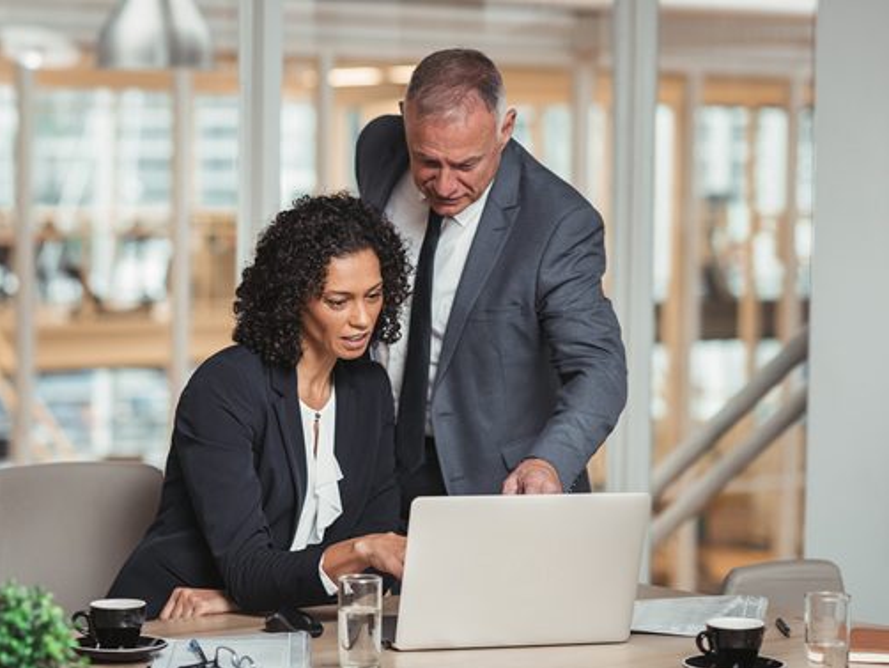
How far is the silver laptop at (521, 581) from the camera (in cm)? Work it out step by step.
Opposite edges: (403, 571), (641, 566)
Real size: about 34.0 cm
Apparent size = sqrt((641 - 403)^2 + (571 - 566)^2) = 238 px
Focal length: about 2580 px
Distance from the camera = focal length * real size / apparent size = 2580 * 34.0 / 238 = 368.6 cm
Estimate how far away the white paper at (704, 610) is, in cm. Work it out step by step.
Opposite edges: (632, 619), (766, 612)
Real size: about 21.5 cm
Apparent size = sqrt((766 - 632)^2 + (619 - 612)^2) = 134 px
Distance from the camera = focal length * real size / apparent size = 2580 * 21.5 / 134 = 414.0 cm
